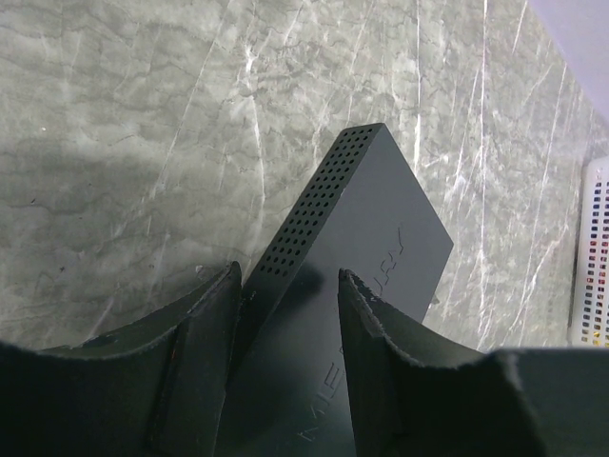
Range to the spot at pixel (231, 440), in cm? It's roughly 13.0 cm from the lens.
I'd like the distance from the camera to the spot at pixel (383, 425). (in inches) Maybe 2.7 in.
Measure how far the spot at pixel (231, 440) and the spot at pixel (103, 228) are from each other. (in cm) Close to 8.5 cm.
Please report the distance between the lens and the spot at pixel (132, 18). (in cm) About 12.2 cm.
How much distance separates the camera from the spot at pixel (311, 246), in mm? 152 mm from the camera.
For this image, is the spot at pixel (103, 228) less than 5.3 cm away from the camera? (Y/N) N
